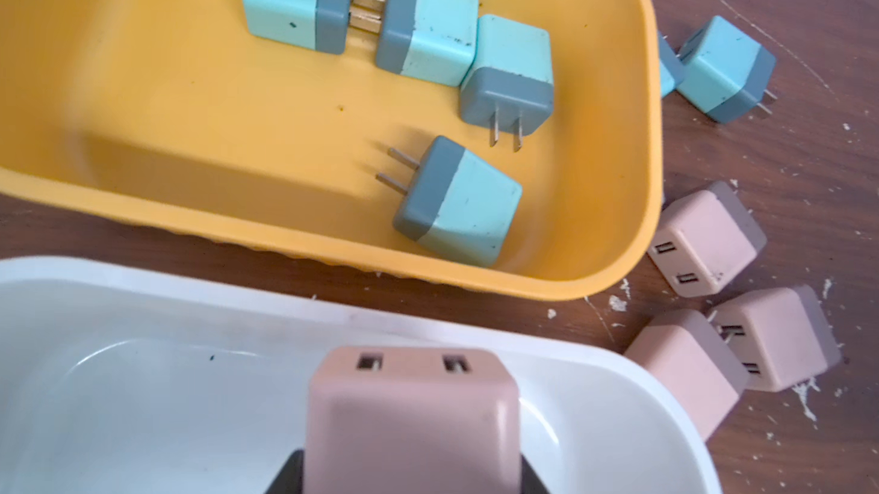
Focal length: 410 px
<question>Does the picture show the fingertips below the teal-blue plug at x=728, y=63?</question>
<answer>yes</answer>
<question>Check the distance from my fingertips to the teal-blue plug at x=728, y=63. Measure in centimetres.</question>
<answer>27.6 centimetres</answer>
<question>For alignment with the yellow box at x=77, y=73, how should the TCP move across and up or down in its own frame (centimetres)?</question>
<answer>13.6 centimetres to the left, 6.6 centimetres up</answer>
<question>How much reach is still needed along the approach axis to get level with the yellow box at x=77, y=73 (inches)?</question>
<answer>4.6 inches</answer>
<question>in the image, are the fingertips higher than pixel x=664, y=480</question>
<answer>yes</answer>
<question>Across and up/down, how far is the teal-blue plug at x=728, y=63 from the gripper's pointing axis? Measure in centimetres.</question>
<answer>19.1 centimetres to the right, 6.1 centimetres up</answer>
